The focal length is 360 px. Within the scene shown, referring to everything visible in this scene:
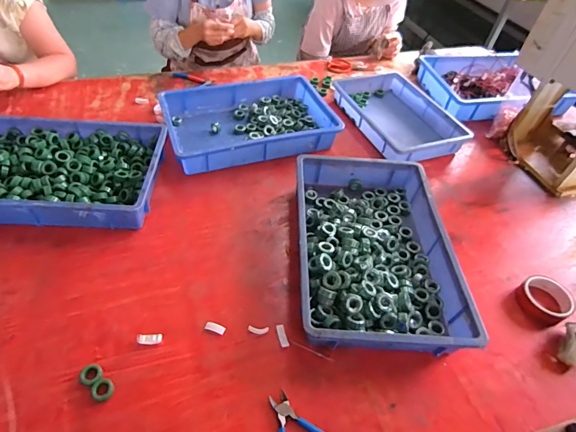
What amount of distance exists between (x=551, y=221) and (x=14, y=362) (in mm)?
1130

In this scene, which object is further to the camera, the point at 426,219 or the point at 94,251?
the point at 426,219

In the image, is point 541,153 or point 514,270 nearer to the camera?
point 514,270

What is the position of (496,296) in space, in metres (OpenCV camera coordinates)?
(0.403, 0.155, 0.727)

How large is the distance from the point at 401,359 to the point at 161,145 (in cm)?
66.6

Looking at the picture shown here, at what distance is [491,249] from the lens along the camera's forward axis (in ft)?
2.657

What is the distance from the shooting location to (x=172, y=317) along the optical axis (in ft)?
2.041

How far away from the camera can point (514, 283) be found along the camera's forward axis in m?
0.750

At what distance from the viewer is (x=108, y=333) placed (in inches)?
23.26

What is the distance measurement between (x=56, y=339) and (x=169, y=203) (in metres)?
0.345

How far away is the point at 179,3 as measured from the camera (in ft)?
3.986

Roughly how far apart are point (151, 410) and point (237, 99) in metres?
0.831

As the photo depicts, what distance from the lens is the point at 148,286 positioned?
655 mm

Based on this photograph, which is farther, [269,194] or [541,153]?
[541,153]

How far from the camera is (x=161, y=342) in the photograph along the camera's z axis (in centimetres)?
58.7

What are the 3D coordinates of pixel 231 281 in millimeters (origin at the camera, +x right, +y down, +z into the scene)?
(-109, 126, 685)

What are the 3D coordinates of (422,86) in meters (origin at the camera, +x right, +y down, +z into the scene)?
(0.454, -0.440, 1.253)

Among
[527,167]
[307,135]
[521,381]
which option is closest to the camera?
[521,381]

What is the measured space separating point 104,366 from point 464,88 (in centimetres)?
129.7

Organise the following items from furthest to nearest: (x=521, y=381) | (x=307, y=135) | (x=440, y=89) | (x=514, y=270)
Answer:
(x=440, y=89)
(x=307, y=135)
(x=514, y=270)
(x=521, y=381)

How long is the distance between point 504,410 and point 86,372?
2.133 ft

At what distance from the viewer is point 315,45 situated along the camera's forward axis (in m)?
1.426

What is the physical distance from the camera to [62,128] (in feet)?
2.768
